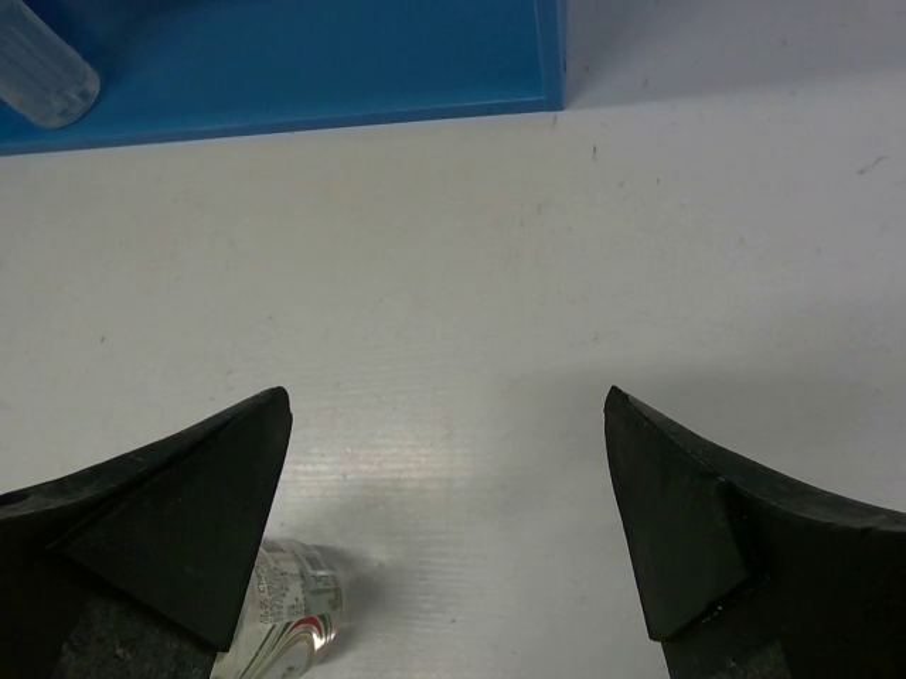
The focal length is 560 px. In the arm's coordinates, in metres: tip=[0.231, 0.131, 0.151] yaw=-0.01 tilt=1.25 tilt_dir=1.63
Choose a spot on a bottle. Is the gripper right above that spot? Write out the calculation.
Bottle: pixel (48, 84)
Where the gripper would land: (523, 474)
Error right in the image: about -0.334 m
Error up in the image: about 0.286 m
Image right, in the arm's axes = (cos(yaw), sin(yaw)) = (cos(-0.01), sin(-0.01)) = (1.000, -0.010)
Image up, in the arm's axes = (-sin(yaw), cos(yaw)) = (0.010, 1.000)
Move = error right * image right + error up * image up = -0.334 * (1.000, -0.010) + 0.286 * (0.010, 1.000) = (-0.331, 0.289) m
Goal = tip + move = (0.231, 0.131) + (-0.331, 0.289) = (-0.100, 0.420) m
Length of the move = sqrt((-0.331)^2 + 0.289^2) = 0.439 m
Lined up (within 0.02 m)? 0.439 >= 0.02, so no
